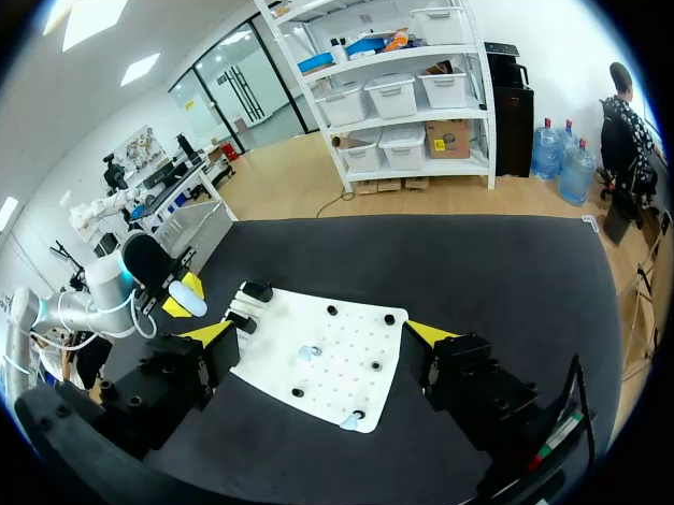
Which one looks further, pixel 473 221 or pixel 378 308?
pixel 473 221

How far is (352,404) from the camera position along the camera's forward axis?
0.215 meters

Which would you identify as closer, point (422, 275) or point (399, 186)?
point (422, 275)

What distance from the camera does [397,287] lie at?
304mm

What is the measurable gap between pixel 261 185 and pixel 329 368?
2719 millimetres

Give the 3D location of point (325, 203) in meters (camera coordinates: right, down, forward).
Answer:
(-0.097, -0.407, 1.866)

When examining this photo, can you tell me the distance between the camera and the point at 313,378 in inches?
9.83

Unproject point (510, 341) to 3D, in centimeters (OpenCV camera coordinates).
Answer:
(20.5, 10.6, 19.5)

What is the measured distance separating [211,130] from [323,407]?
5.229 metres

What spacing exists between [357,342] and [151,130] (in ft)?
16.788

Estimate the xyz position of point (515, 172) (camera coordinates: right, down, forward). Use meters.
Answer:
(1.410, -0.608, 1.291)

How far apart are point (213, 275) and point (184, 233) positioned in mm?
375

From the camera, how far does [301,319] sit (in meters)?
0.314

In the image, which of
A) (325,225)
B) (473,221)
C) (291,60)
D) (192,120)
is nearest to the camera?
(473,221)

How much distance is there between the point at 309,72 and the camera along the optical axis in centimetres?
111.9

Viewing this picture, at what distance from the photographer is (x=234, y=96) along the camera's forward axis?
10.215ft

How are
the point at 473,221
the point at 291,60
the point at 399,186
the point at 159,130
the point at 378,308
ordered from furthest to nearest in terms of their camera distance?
the point at 159,130, the point at 399,186, the point at 291,60, the point at 473,221, the point at 378,308

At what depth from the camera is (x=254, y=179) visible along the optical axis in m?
2.854

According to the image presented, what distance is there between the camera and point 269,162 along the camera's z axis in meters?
3.093

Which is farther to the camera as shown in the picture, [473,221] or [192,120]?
[192,120]

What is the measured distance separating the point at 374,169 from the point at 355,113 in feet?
1.551

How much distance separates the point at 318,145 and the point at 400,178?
1.639 m

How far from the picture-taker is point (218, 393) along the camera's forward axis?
0.268m
